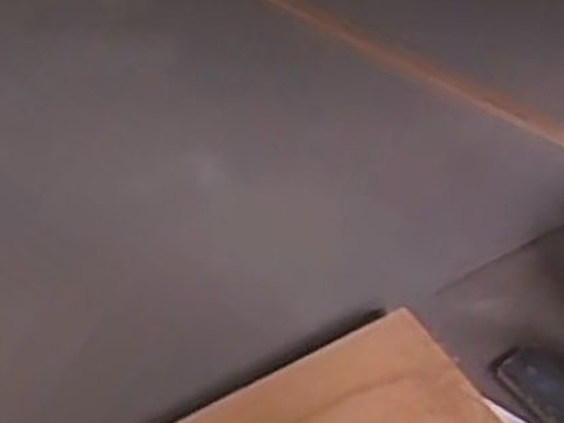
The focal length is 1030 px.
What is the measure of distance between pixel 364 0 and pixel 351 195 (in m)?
0.39

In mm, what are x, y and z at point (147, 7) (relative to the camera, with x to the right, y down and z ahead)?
(-248, -377, 1917)

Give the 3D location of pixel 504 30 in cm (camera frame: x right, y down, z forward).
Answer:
(40.0, -32.7, 181.7)

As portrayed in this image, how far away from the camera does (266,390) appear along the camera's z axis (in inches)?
45.14

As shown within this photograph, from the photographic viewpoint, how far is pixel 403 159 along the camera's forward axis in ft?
5.86

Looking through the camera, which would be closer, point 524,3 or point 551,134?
point 551,134

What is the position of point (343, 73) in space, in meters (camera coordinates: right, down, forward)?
(0.104, -0.235, 1.741)

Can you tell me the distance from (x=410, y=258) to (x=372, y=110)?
0.29m

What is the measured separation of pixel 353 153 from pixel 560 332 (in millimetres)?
631

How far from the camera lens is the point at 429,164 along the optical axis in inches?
69.72

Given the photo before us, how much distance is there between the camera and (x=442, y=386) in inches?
46.70

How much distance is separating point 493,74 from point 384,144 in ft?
0.86

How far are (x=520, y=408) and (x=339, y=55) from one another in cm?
74.6

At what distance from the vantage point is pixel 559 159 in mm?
1526

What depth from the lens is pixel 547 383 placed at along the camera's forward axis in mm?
1226

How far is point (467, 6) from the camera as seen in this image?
1840 mm

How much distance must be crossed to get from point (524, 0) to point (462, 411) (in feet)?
2.92

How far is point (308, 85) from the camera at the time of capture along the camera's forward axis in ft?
5.88

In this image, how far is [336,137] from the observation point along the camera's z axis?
1814 millimetres
